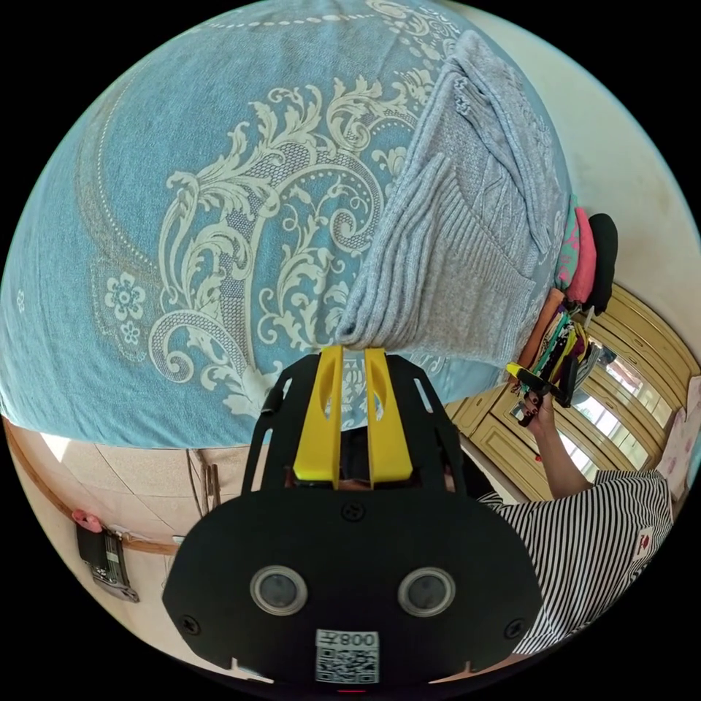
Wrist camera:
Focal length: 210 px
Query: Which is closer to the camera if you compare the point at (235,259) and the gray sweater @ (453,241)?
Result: The point at (235,259)
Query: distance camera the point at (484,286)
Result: ~35.2 cm
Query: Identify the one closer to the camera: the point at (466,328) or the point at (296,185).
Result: The point at (296,185)
